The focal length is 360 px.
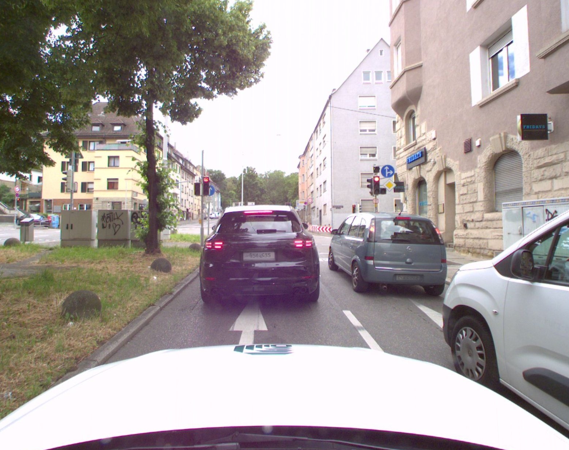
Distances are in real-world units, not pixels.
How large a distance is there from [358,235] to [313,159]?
44873 millimetres

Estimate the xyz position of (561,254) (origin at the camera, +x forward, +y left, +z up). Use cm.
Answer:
(267, -193, -20)

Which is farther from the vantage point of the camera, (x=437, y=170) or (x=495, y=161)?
(x=437, y=170)

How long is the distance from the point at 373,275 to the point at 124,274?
15.6 ft

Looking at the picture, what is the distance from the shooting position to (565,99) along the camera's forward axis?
8.47 metres

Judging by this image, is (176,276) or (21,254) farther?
(21,254)

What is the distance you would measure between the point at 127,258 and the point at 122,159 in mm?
41880

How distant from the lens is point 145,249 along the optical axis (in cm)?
1031

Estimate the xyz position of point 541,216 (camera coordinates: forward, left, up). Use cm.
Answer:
(282, -191, 7)

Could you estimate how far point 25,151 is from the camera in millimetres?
8698

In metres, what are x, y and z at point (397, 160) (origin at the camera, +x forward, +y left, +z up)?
(18.56, -5.71, 3.29)

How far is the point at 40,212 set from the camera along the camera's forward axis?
4802cm

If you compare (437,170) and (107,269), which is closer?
(107,269)

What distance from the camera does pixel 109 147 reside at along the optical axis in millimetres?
48691

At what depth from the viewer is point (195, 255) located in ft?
35.8

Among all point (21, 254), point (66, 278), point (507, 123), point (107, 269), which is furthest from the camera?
point (507, 123)

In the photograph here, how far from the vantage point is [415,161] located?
1620cm

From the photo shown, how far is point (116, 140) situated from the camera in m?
48.3

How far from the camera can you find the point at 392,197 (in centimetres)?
3699

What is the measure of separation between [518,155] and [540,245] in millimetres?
9332

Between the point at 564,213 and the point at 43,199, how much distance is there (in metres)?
58.2

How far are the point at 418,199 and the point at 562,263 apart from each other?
15.1 m

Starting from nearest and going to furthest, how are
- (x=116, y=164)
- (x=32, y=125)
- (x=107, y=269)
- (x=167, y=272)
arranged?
(x=107, y=269), (x=167, y=272), (x=32, y=125), (x=116, y=164)
